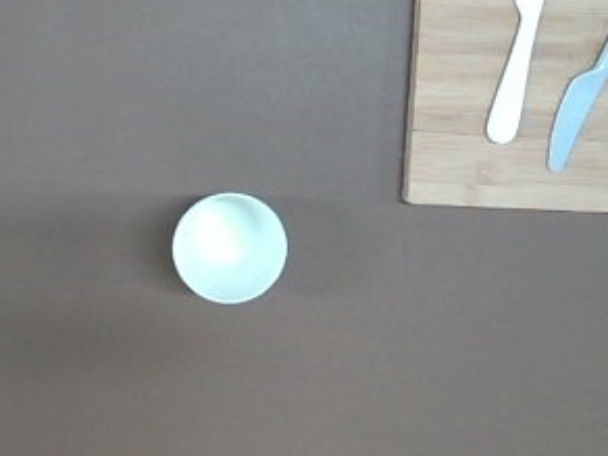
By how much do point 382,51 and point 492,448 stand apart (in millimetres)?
330

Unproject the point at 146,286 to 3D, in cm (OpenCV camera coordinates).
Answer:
(-12.3, 4.5, 62.0)

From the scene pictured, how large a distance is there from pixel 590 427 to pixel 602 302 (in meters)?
0.103

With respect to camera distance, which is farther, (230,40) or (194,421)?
(194,421)

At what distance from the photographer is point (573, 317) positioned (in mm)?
668

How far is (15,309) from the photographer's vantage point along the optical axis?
1.997 ft

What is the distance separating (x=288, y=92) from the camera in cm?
61.3

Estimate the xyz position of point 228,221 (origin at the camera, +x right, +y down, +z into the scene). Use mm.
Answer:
(-57, -5, 589)

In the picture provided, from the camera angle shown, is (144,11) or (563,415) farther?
(563,415)

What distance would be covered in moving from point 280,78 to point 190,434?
0.289 meters

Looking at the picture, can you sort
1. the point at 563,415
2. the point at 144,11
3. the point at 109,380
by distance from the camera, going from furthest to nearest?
1. the point at 563,415
2. the point at 109,380
3. the point at 144,11

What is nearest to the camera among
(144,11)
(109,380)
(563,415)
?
(144,11)

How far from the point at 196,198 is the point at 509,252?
247 millimetres

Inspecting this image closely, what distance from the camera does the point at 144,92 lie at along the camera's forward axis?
59.8cm

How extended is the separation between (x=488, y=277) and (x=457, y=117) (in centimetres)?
13.0

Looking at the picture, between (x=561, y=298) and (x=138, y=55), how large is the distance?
380 millimetres

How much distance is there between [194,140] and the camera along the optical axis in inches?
23.97

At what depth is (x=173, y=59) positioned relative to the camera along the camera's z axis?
0.597 meters

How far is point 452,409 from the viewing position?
0.667 m

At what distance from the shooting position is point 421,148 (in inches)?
24.38

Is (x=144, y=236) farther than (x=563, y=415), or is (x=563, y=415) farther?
(x=563, y=415)

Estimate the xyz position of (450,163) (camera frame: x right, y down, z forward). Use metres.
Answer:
(0.108, -0.049, 0.624)

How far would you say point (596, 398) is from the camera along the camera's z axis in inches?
26.82
